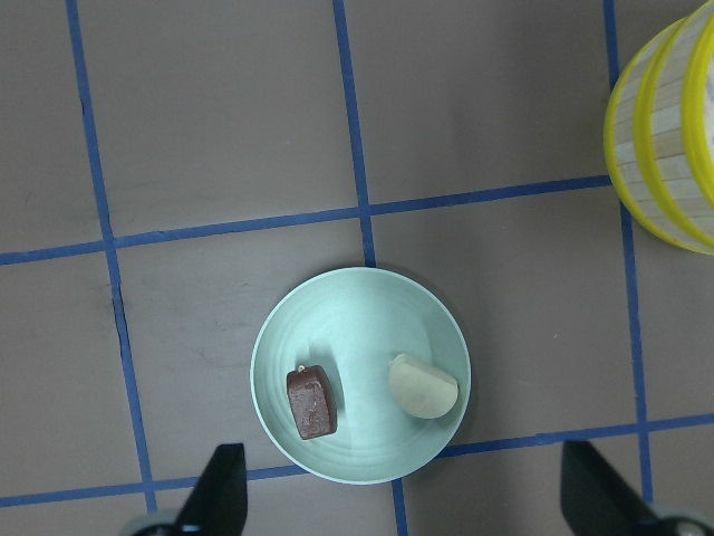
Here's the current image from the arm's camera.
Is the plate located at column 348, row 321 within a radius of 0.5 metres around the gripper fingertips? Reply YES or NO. YES
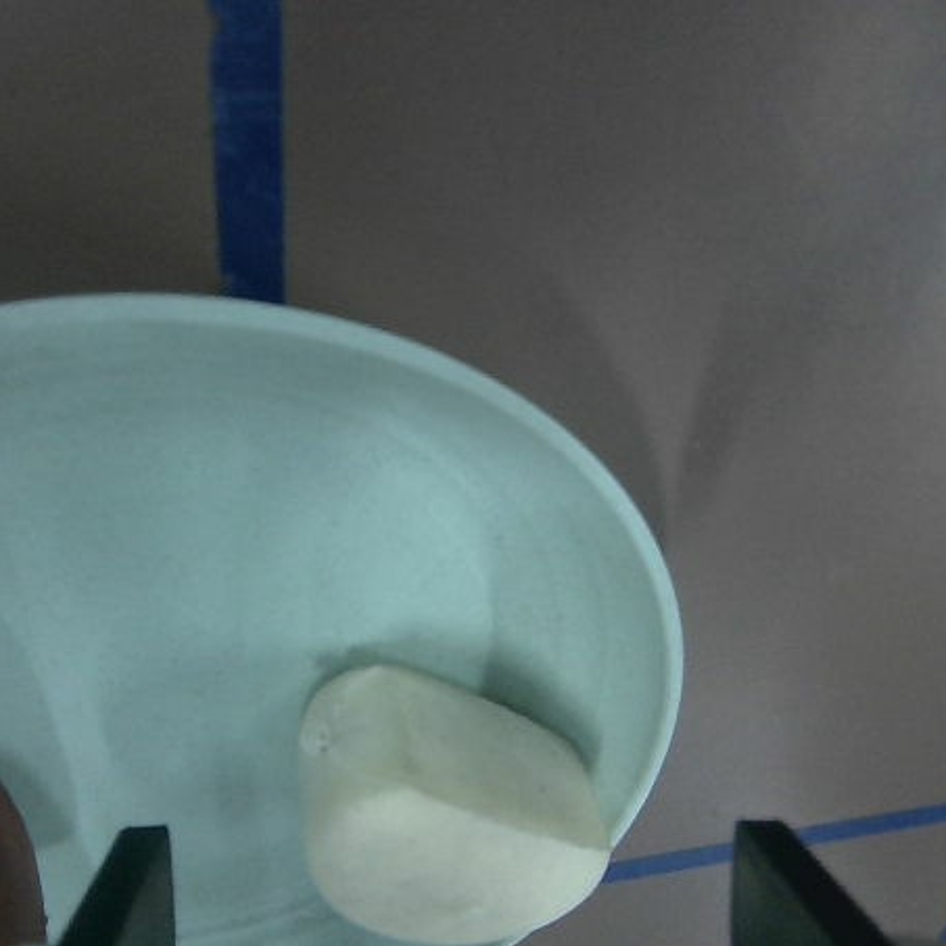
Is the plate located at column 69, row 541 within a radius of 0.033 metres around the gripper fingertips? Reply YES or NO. NO
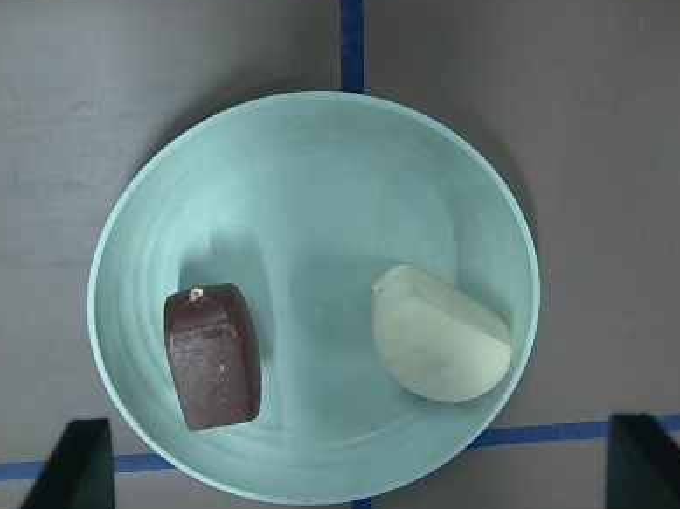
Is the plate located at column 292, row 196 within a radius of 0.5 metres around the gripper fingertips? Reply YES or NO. YES
